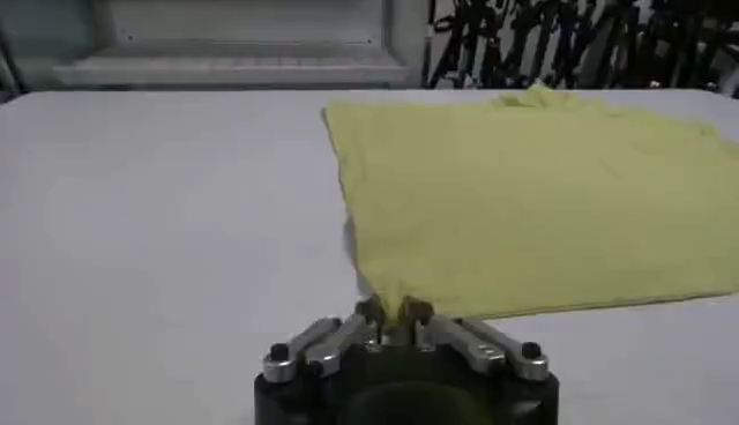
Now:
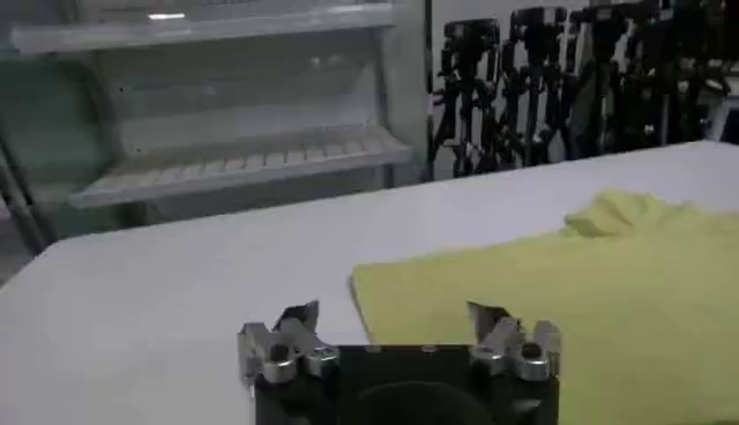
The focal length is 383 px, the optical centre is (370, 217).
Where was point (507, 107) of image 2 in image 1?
[514, 44]
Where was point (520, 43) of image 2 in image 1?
out of view
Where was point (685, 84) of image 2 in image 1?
[703, 45]
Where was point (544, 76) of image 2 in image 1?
[559, 15]
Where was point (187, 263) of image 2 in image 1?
[159, 123]
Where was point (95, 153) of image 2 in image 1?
[85, 34]
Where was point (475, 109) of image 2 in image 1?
[480, 37]
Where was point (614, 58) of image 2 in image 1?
[637, 4]
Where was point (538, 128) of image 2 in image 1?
[544, 72]
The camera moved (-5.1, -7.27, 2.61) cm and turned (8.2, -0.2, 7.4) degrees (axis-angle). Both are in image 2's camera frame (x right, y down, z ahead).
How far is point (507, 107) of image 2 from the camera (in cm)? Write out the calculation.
Same point in image 1: (514, 44)
Lens distortion: small
Without the rotation = (514, 44) rotated by (-8.2, 0.2, -7.4) degrees = (489, 90)
Parallax in x = 489 - 507 = -18 px
Pixels from centre = 489 - 370 = 119 px
Depth = (focal length × move right - pixels from centre × move ahead) / parallax = (383 × (-5.1) - 119 × 2.61) / (-18) = (-1953.3 - 310.59) / (-18) = -2263.89 / (-18) = 125.8 cm
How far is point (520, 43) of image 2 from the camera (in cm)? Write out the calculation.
Same point in image 1: out of view, so can't triangulate
Depth ≈ 130.0 cm
